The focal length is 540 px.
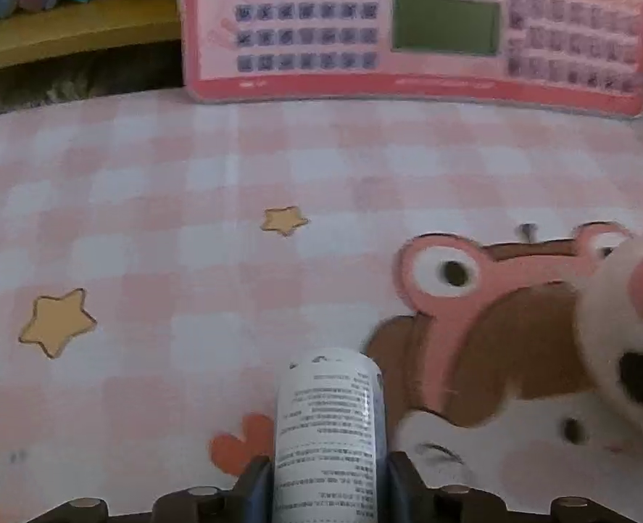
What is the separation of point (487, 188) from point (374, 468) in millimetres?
181

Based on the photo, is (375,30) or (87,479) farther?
(375,30)

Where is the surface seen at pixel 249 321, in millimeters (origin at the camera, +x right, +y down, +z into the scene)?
(-28, 23, 208)

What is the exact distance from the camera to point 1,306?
213mm

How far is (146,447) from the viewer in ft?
0.561

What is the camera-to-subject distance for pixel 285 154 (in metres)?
0.284

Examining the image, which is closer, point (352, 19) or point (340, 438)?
point (340, 438)

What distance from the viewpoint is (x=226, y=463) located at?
168 mm

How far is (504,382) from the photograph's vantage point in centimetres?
19.1

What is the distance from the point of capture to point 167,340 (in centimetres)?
20.2

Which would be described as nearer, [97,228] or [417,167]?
[97,228]

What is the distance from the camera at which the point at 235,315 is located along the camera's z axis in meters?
0.211

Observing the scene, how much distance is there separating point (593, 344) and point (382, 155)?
0.528 feet

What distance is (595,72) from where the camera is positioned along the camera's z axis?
12.67 inches

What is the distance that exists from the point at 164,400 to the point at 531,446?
132 millimetres

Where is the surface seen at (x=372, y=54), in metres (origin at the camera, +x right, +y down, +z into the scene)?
(0.030, -0.126, 0.313)
